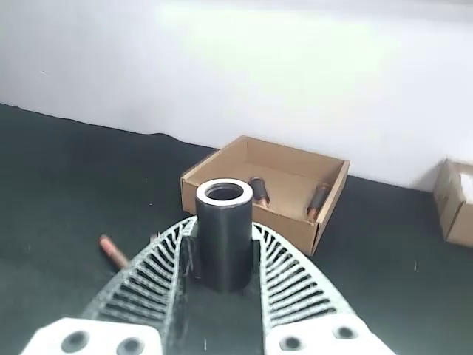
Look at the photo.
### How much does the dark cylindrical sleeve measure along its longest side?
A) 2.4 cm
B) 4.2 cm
B

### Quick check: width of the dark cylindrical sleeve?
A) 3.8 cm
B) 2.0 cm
B

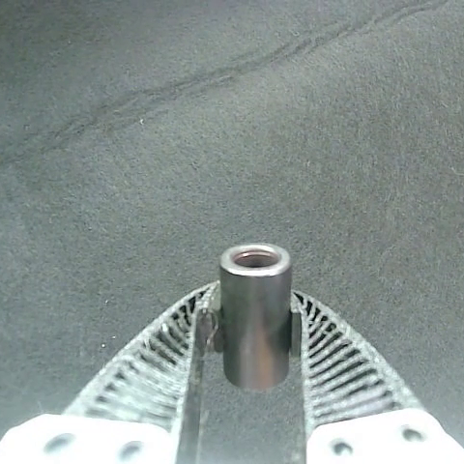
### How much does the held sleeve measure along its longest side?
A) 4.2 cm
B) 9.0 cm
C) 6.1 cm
A

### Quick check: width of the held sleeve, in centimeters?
1.9 cm

